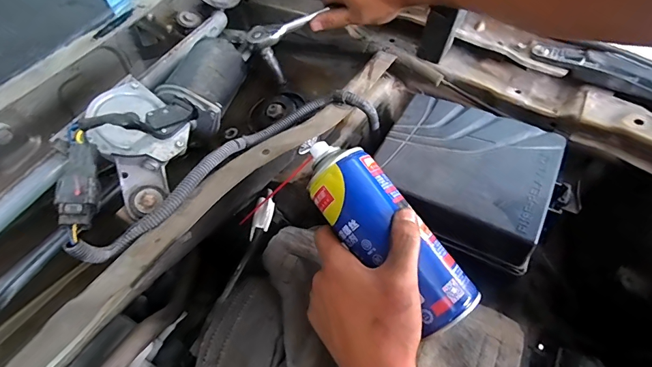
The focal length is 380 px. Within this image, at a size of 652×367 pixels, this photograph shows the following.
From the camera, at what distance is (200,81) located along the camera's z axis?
35.1 cm

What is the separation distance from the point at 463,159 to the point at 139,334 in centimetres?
35.0

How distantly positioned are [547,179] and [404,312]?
0.225 m

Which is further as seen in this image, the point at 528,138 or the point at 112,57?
the point at 112,57

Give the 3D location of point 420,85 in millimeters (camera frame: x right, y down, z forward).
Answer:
(125, -130, 506)

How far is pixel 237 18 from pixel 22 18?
0.329 m

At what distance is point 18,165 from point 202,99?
0.769ft

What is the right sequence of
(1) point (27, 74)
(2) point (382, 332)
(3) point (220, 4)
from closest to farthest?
1. (2) point (382, 332)
2. (1) point (27, 74)
3. (3) point (220, 4)

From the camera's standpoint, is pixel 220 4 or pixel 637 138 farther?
pixel 220 4

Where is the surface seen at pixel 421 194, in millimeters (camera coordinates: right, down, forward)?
(98, 11, 391)

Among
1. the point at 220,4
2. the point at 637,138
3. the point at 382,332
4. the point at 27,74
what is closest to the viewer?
the point at 382,332

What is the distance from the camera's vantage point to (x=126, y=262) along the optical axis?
0.969 ft

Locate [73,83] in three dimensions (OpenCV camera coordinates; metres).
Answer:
(-0.292, -0.115, 0.442)

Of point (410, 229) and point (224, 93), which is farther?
point (224, 93)

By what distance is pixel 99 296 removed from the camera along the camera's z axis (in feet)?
0.900

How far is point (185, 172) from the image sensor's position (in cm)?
49.7

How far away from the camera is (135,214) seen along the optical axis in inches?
12.41

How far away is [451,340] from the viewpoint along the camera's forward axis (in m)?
0.332

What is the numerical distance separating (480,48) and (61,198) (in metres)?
0.480

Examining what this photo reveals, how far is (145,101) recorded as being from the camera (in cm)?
34.1

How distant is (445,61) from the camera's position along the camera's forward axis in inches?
19.58

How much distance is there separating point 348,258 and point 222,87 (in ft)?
0.662

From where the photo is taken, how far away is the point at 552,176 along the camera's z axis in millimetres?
388
